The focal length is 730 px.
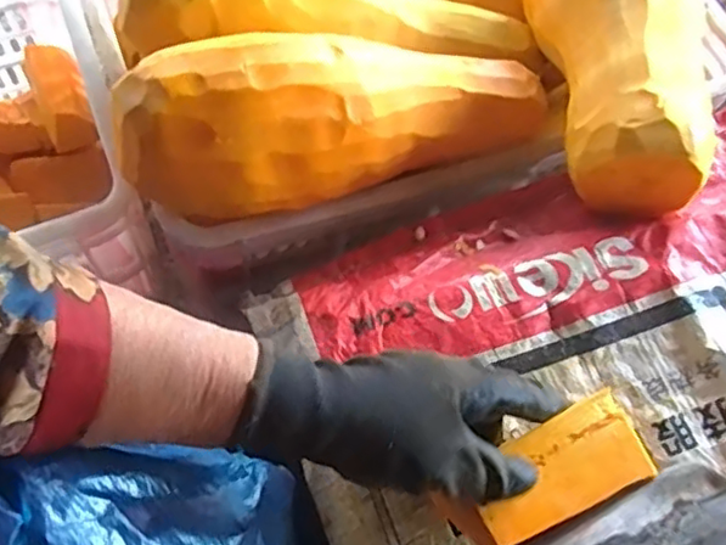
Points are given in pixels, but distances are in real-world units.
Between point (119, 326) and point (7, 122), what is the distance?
572 mm

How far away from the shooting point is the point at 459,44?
0.59 metres

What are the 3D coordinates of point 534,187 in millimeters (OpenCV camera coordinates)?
(129, -64, 561)

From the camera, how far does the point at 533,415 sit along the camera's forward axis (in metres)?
0.39

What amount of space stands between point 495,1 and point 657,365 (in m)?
0.38

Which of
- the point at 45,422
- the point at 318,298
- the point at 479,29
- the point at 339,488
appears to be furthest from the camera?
the point at 479,29

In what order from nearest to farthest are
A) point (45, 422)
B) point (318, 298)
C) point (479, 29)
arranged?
point (45, 422)
point (318, 298)
point (479, 29)

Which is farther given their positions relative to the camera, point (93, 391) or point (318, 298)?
point (318, 298)

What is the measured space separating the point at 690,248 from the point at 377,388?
267mm

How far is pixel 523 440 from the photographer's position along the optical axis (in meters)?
0.40

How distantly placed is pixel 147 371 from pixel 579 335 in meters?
0.28

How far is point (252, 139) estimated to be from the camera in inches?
17.48

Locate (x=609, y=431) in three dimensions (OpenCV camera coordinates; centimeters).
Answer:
(13.4, 8.6, 40.5)

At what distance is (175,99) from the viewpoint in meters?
0.44

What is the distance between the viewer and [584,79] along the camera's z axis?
519mm

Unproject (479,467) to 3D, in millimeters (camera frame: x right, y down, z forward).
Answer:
(54, 91, 345)

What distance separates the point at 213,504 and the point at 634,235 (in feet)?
1.07

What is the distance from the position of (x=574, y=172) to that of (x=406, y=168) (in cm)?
11.5

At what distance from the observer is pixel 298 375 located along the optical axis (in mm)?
332

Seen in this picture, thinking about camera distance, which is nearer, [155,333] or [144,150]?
[155,333]

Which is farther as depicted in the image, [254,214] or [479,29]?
[479,29]

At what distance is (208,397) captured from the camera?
1.015 feet

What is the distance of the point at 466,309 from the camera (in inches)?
18.25
